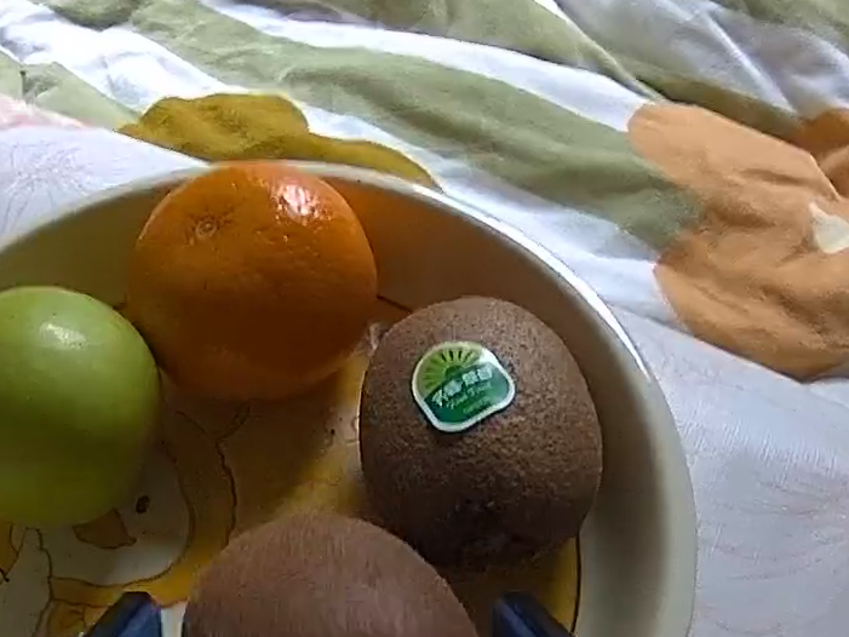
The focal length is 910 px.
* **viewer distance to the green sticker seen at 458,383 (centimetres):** 17.5
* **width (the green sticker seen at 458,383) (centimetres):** 1.8
